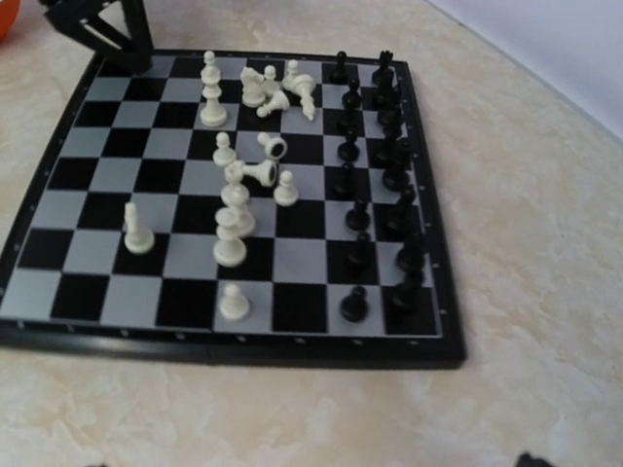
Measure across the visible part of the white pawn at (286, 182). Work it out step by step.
Real size ≈ 2.3 cm
Edges: (286, 170), (286, 205)
Size in pixels = 205 - 170 = 35 px
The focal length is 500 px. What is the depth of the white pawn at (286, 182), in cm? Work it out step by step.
Depth = focal length * real size / size in pixels = 500 * 2.3 / 35 = 32.9 cm
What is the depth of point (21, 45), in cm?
44.7
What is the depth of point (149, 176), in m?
0.33
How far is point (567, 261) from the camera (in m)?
0.33
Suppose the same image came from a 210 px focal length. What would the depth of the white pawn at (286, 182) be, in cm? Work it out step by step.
Depth = focal length * real size / size in pixels = 210 * 2.3 / 35 = 13.8 cm
